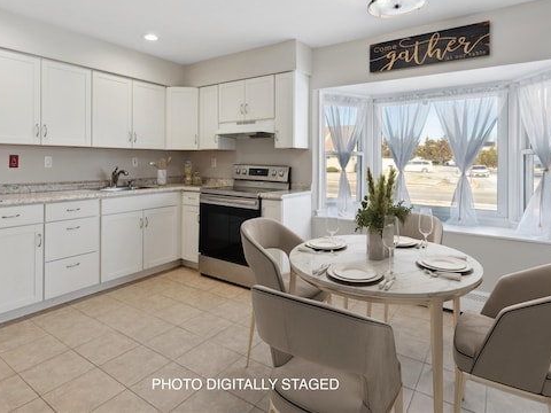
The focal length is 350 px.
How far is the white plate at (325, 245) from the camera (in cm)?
211.3
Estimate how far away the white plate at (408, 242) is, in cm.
214.1
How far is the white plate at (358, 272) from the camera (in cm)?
160.7
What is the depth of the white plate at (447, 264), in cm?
172.1
